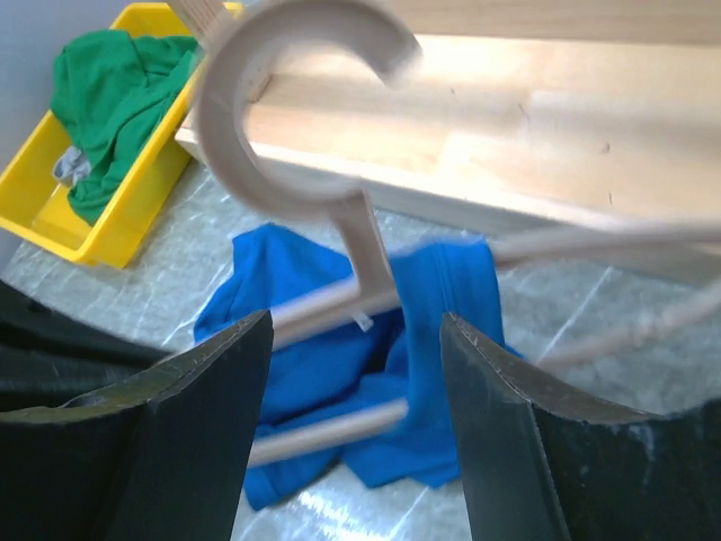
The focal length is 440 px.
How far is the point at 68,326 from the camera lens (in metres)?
0.197

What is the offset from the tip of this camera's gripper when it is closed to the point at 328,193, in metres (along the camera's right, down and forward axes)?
(-0.009, -0.046, 0.013)

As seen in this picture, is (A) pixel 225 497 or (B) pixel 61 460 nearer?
(B) pixel 61 460

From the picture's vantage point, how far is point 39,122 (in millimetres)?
643

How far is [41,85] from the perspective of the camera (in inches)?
25.00

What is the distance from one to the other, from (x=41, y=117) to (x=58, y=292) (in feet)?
0.935

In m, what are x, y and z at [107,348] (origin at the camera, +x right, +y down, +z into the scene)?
(-0.119, 0.037, 0.200)

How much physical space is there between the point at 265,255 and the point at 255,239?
0.022 m

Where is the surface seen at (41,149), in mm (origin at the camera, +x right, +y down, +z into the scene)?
(-450, -163, 601)

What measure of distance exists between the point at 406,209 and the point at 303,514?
0.884ft

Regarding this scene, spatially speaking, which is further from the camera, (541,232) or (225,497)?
(541,232)

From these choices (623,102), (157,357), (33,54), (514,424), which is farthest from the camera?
(33,54)

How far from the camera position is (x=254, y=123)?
0.537m

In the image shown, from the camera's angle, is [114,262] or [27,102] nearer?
[114,262]

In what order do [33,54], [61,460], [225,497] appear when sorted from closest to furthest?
1. [61,460]
2. [225,497]
3. [33,54]

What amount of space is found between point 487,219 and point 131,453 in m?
0.328

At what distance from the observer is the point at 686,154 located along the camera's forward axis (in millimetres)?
347

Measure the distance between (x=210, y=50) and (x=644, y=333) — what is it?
0.326m

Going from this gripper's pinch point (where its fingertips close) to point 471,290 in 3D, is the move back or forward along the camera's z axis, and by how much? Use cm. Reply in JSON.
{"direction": "forward", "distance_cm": 4.5}

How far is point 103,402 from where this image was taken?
0.241 feet

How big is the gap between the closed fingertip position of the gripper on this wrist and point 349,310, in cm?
4.9

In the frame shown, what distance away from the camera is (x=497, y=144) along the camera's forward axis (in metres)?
0.410

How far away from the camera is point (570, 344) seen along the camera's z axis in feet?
1.075

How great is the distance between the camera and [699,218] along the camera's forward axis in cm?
32.6

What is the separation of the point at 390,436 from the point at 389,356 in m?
0.055

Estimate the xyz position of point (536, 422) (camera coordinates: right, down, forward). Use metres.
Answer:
(0.024, 0.022, 0.064)

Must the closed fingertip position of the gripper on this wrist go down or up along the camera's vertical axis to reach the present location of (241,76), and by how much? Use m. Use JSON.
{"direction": "up", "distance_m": 0.076}
